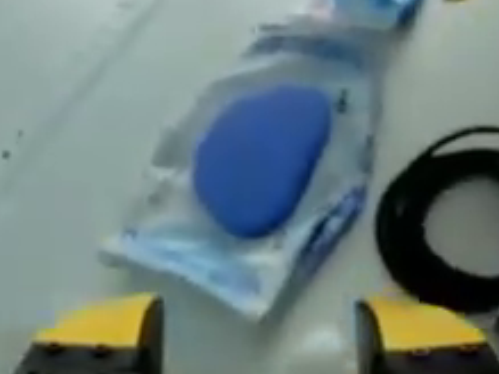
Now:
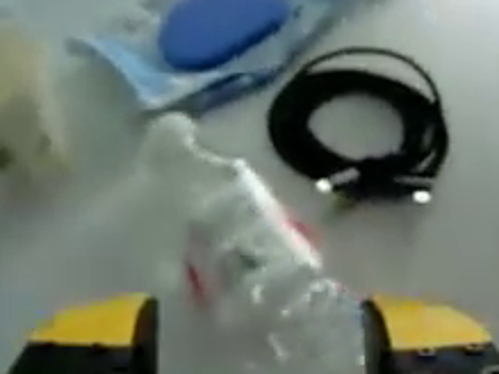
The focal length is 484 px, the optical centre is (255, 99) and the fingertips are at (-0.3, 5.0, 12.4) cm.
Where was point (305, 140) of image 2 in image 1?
[433, 266]
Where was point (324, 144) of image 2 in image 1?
[457, 265]
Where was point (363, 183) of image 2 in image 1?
out of view
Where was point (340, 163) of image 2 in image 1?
[489, 285]
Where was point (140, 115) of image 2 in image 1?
[253, 332]
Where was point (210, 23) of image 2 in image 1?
[258, 160]
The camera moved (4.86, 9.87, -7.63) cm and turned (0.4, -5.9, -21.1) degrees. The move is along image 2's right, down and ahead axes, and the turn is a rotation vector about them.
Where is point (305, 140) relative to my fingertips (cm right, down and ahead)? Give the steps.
Same point in image 1: (433, 266)
Lens distortion: too large to triangulate
Estimated depth ≈ 29.0 cm
Right of the camera = (x - centre x) · depth / focal length = (305 - 255) · 29.0 / 484 = 3.0 cm
Down from the camera = (y - centre y) · depth / focal length = (140 - 99) · 29.0 / 484 = 2.5 cm
Offset = (right, down, depth) - fingertips = (3.0, 2.5, 29.0) - (-0.3, 5.0, 12.4) = (3.3, -2.5, 16.6) cm
Is that point where the fingertips would close? no
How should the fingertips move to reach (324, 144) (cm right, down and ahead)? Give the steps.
Same point in image 1: (457, 265)
Lens distortion: too large to triangulate
Estimated depth ≈ 28.4 cm
Right of the camera = (x - centre x) · depth / focal length = (324 - 255) · 28.4 / 484 = 4.0 cm
Down from the camera = (y - centre y) · depth / focal length = (144 - 99) · 28.4 / 484 = 2.6 cm
Offset = (right, down, depth) - fingertips = (4.0, 2.6, 28.4) - (-0.3, 5.0, 12.4) = (4.3, -2.4, 16.0) cm
Is that point where the fingertips would close? no
